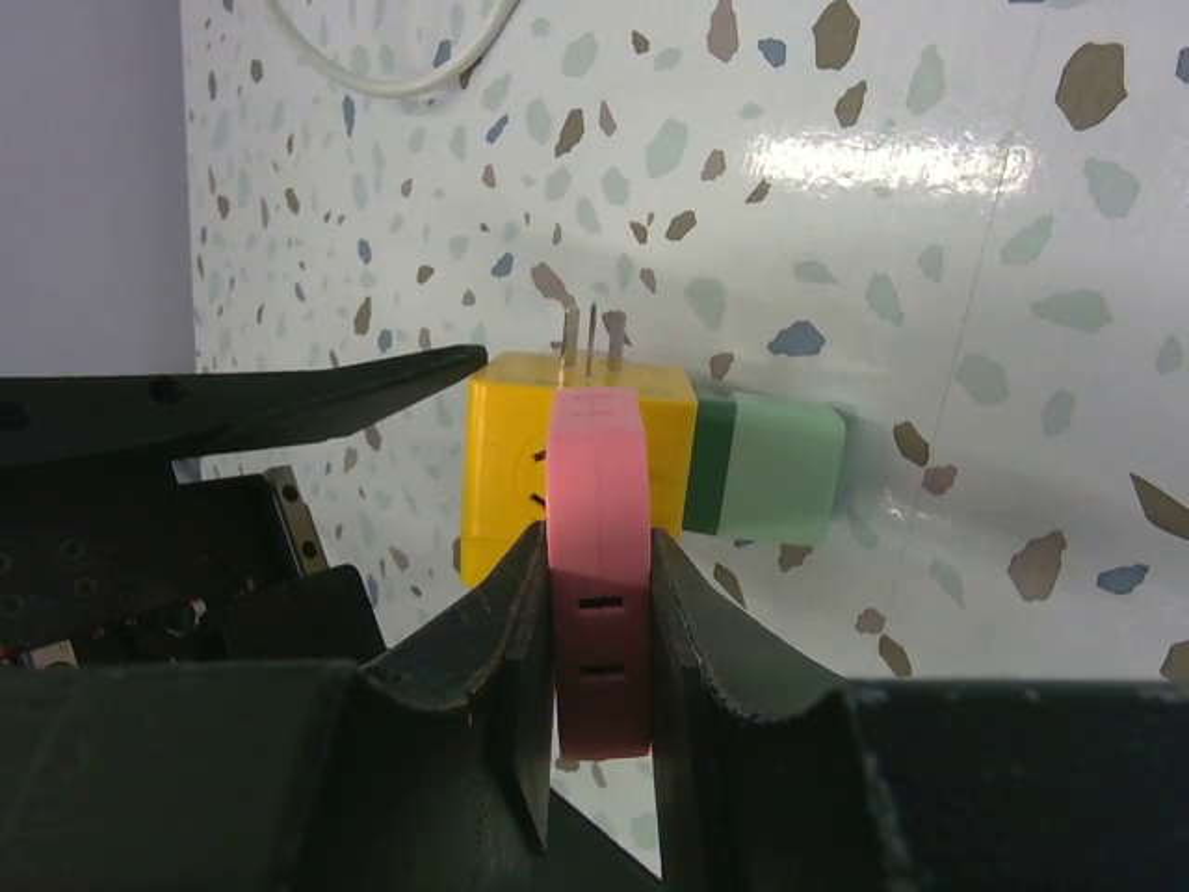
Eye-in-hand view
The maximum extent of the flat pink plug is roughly 2.6 inches.
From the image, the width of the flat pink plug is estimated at 0.6 inches.
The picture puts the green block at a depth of 8.3 inches.
